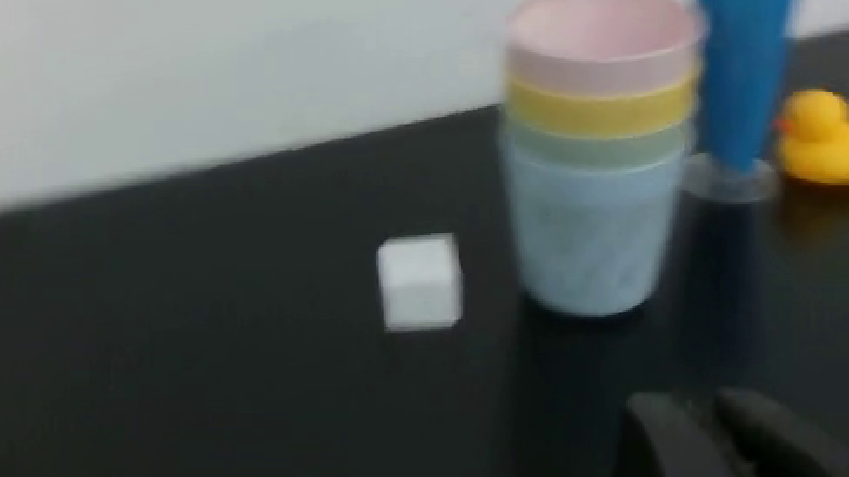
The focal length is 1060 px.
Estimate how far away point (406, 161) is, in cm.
64.3
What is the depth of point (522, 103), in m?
0.451
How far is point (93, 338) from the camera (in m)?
0.518
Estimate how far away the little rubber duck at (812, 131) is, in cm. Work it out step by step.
Physical size ≈ 5.0 cm
Edges: (812, 89), (812, 181)
Size in pixels = 181 - 89 = 92 px
Distance from the camera = focal length * physical size / size in pixels = 1060 * 5.0 / 92 = 57.6 cm
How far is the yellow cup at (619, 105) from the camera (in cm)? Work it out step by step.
Physical size ≈ 7.4 cm
Edges: (510, 108), (695, 104)
Size in pixels = sqrt((695 - 510)^2 + (108 - 104)^2) = 185 px
Distance from the camera = focal length * physical size / size in pixels = 1060 * 7.4 / 185 = 42.4 cm
